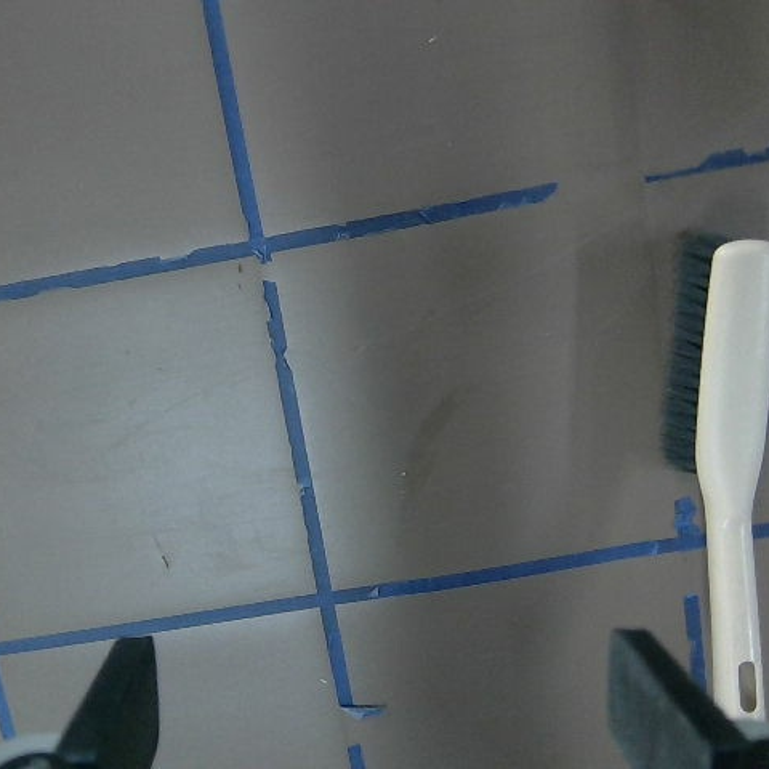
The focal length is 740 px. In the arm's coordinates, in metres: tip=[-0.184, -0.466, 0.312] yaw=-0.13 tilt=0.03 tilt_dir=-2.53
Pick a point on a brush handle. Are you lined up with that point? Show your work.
Brush handle: pixel (740, 319)
Going straight down, the gripper lands at: (355, 408)
Error right in the picture: about 0.211 m
Error up in the picture: about 0.055 m
Picture right, in the arm's axes = (cos(yaw), sin(yaw)) = (cos(-0.13), sin(-0.13)) = (0.992, -0.130)
Picture up, in the arm's axes = (-sin(yaw), cos(yaw)) = (0.130, 0.992)
Move = error right * picture right + error up * picture up = 0.211 * (0.992, -0.130) + 0.055 * (0.130, 0.992) = (0.216, 0.027) m
New position = tip + move = (-0.184, -0.466) + (0.216, 0.027) = (0.032, -0.439) m
Length of the move = sqrt(0.216^2 + 0.027^2) = 0.218 m
Lined up (within 0.02 m)? 0.218 >= 0.02, so no
